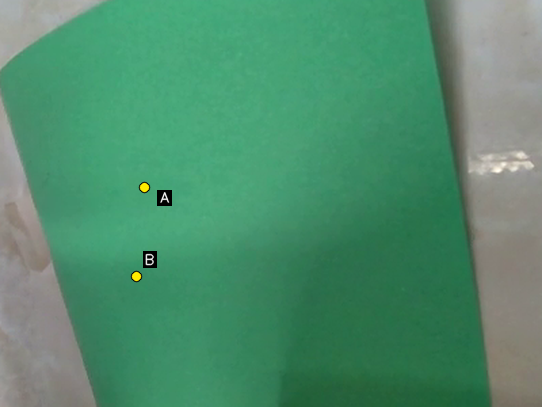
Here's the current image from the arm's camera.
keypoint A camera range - 108 millimetres
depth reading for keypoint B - 114 millimetres
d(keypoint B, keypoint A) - 20 millimetres
